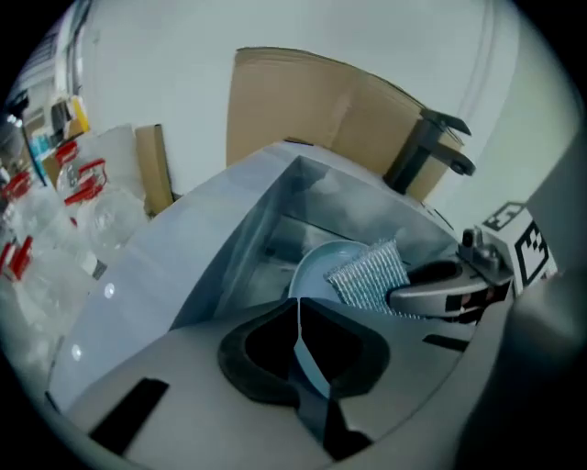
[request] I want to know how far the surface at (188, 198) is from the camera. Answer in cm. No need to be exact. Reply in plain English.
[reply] The camera's distance to the surface at (188, 198) comes out to 8 cm.
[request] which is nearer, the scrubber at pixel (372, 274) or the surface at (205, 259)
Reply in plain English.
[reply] Between the scrubber at pixel (372, 274) and the surface at (205, 259), the one more in the foreground is the surface at (205, 259).
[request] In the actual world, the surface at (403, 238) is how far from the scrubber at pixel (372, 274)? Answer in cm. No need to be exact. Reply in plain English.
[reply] The real-world distance between the surface at (403, 238) and the scrubber at pixel (372, 274) is approximately 21 cm.
